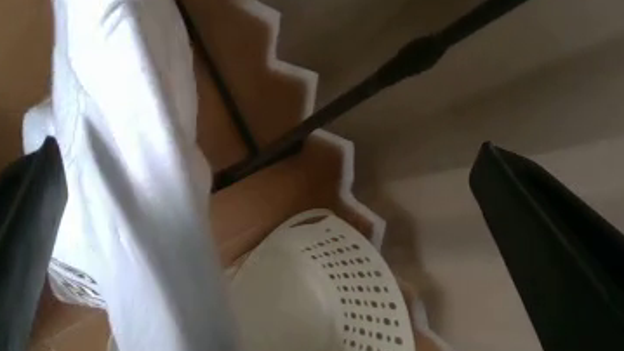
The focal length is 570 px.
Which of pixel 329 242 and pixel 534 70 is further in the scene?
pixel 329 242

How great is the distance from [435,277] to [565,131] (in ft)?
1.856

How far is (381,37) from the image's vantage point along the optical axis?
1097 mm

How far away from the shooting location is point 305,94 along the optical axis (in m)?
1.405

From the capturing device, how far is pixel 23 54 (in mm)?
1174

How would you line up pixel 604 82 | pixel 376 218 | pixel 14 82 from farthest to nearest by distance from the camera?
pixel 376 218, pixel 14 82, pixel 604 82

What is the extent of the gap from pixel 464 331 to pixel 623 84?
74.5cm

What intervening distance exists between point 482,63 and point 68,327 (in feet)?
3.108

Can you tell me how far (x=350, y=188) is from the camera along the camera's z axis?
142.1 cm

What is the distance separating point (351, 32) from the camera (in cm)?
115.1

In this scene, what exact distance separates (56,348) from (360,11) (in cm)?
92.7

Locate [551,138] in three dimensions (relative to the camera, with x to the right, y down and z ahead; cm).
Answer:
(34.2, -5.3, 86.8)

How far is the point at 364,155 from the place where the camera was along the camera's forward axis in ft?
4.482

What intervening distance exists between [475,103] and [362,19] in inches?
11.33

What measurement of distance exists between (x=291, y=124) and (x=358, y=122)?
17.0cm

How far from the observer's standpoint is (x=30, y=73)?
1173mm

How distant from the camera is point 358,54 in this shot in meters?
1.177

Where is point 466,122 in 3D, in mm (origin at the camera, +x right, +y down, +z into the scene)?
(259, -89, 1006)

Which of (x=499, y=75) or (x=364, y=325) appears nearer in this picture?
(x=499, y=75)

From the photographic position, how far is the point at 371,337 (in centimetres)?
120.6

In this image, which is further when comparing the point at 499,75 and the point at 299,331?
the point at 299,331

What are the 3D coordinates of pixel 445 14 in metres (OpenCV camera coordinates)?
(0.206, -0.251, 0.923)

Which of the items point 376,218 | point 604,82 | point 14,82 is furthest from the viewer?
point 376,218
